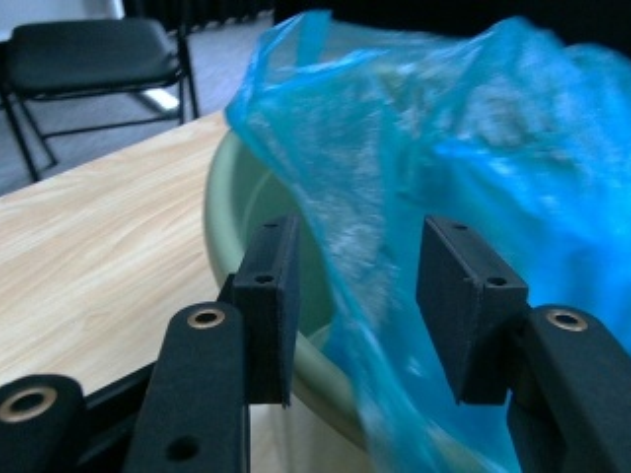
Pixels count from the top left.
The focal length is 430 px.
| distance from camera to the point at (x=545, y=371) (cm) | 6 |
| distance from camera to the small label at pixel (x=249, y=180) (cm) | not visible |
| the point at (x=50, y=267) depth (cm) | 36 |
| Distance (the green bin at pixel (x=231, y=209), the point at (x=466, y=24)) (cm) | 130 |
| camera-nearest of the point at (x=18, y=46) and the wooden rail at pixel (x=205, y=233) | wooden rail not found |
